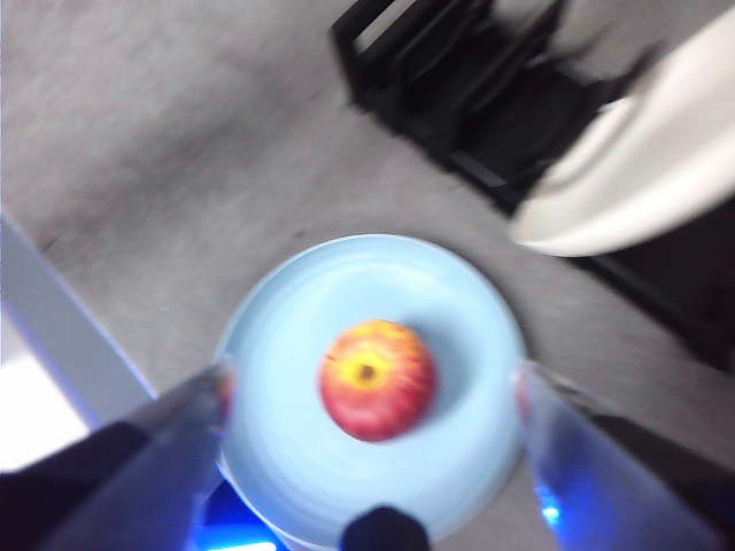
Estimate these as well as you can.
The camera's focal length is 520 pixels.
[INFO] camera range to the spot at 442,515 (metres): 0.315
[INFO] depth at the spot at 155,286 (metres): 0.396
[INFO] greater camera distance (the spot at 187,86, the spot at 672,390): spot at 187,86
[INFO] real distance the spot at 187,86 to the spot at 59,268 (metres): 0.185
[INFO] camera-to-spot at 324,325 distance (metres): 0.364
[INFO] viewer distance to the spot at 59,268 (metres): 0.414
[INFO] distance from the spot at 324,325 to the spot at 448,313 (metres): 0.087
